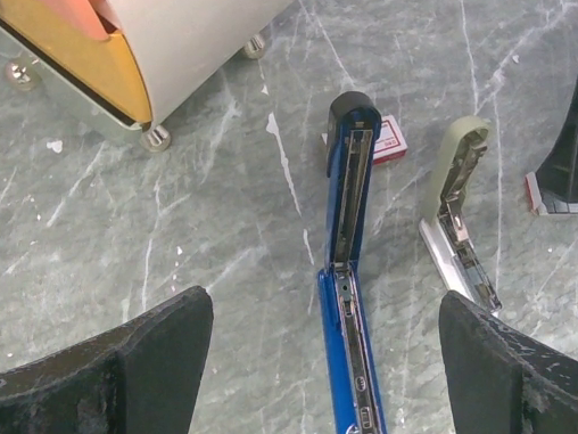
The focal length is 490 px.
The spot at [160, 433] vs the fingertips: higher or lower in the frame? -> Lower
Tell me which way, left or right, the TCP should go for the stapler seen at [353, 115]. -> Right
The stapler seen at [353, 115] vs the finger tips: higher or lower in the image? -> Higher
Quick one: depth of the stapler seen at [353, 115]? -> 27.8 cm
